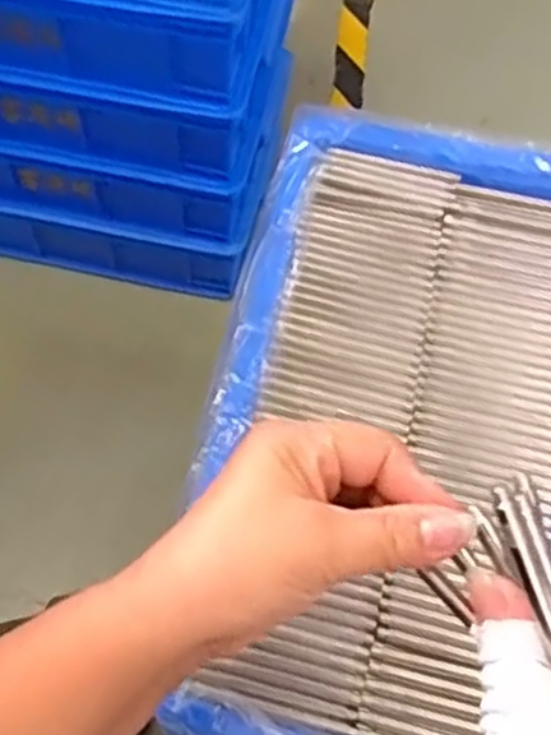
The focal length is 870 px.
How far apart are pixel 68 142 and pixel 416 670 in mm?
613

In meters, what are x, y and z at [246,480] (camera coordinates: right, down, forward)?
(-0.011, 0.042, 0.322)

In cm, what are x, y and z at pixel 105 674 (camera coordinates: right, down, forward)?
(-6.0, 10.8, 30.2)

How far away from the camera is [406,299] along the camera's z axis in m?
0.568

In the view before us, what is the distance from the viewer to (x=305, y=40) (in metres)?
1.197

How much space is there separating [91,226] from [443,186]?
43.4 centimetres

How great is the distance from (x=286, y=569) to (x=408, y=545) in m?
0.046

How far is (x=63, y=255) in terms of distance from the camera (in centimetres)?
100.6

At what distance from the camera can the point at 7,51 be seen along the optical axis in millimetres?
745

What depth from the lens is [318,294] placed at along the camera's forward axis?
54.9 cm

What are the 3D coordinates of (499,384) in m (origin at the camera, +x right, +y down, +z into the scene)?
(0.138, 0.011, 0.556)

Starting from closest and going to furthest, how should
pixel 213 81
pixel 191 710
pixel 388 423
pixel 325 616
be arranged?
pixel 191 710 < pixel 325 616 < pixel 388 423 < pixel 213 81

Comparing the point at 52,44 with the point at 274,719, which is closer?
the point at 274,719

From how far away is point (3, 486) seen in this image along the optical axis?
0.980 m

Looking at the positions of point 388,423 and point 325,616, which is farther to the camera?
point 388,423

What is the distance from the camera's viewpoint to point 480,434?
0.543 m

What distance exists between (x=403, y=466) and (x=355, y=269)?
0.249m

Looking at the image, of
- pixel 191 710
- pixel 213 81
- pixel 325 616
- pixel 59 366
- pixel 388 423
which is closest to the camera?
pixel 191 710

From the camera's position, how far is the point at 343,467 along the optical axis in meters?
0.333

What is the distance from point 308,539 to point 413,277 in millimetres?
296

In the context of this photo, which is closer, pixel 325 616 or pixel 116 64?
pixel 325 616

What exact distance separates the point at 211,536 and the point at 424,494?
0.083 metres

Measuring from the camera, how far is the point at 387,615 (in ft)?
1.561
